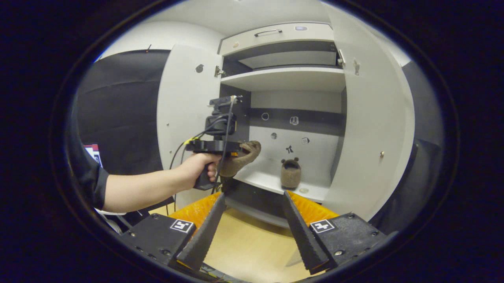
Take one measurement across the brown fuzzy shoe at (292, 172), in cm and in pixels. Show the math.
Physical size ≈ 6.9 cm
Edges: (280, 172), (301, 172)
Size in pixels = 301 − 280 = 21 px
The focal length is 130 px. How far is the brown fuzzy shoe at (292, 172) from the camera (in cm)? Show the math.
Distance from the camera = focal length × physical size / size in pixels = 130 × 6.9 / 21 = 42.7 cm
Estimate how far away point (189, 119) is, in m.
0.389
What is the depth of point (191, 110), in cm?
38.6
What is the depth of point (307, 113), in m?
0.562
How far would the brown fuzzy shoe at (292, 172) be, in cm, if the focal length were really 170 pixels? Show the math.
Distance from the camera = focal length × physical size / size in pixels = 170 × 6.9 / 21 = 55.9 cm
